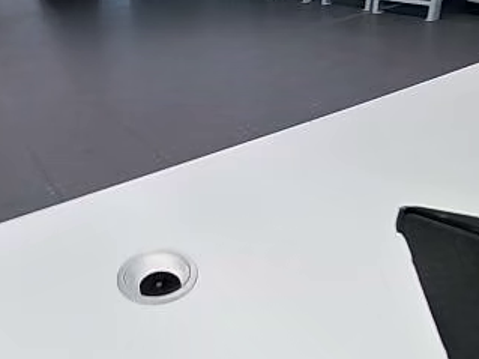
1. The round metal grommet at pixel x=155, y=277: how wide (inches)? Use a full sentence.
For the round metal grommet at pixel x=155, y=277, the width is 2.5 in.
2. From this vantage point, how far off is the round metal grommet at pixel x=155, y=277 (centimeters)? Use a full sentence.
The depth of the round metal grommet at pixel x=155, y=277 is 36.4 cm.
